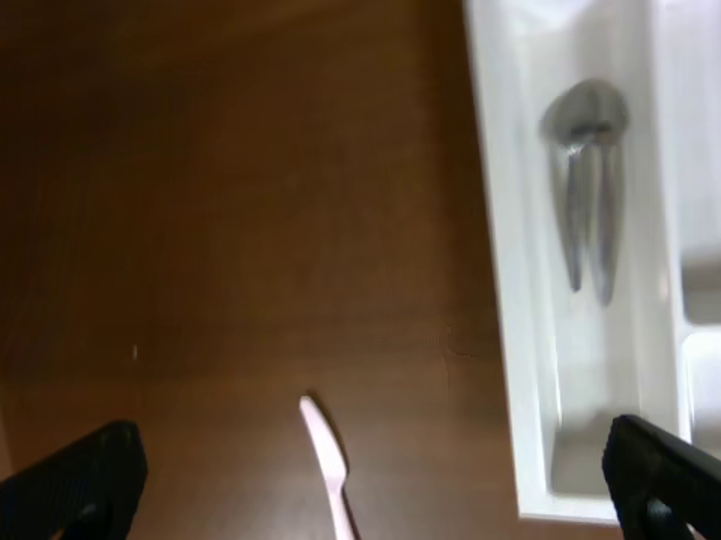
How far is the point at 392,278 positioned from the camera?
0.368 m

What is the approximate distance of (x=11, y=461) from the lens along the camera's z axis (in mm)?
560

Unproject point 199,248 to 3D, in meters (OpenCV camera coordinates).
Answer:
(-0.140, -0.019, 0.430)

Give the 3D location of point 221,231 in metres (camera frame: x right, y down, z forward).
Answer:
(-0.118, -0.033, 0.420)

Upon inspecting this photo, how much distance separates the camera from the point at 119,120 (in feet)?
1.469

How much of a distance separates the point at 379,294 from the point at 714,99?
0.811 feet

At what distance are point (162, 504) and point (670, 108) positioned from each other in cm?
53.7

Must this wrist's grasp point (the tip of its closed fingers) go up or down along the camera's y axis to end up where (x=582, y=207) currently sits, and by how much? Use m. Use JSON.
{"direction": "up", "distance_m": 0.074}

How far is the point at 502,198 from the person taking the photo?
0.937 ft

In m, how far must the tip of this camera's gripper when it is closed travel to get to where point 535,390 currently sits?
0.224

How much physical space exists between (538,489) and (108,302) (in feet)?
1.343

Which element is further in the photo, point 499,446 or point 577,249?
point 499,446

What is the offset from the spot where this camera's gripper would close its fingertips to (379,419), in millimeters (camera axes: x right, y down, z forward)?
(12, 84, 288)

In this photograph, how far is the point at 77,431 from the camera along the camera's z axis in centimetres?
51.2

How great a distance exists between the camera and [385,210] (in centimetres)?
36.4

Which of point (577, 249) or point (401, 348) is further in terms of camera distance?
point (401, 348)

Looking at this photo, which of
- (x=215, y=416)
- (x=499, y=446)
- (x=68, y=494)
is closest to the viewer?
(x=68, y=494)

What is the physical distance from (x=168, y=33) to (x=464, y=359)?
14.29 inches

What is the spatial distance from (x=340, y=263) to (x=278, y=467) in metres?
0.189

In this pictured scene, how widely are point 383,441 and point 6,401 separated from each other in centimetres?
44.2

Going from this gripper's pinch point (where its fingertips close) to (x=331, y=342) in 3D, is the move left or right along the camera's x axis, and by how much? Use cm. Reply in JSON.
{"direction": "left", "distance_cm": 2.6}

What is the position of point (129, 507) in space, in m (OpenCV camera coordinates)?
(-0.043, 0.045, 0.093)

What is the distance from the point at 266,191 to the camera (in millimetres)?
399

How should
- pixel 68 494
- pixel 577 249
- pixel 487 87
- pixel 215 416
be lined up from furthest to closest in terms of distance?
1. pixel 215 416
2. pixel 577 249
3. pixel 487 87
4. pixel 68 494

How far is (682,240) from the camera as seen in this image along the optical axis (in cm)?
29.0

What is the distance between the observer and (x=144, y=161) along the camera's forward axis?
442 mm

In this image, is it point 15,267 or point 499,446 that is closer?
point 499,446
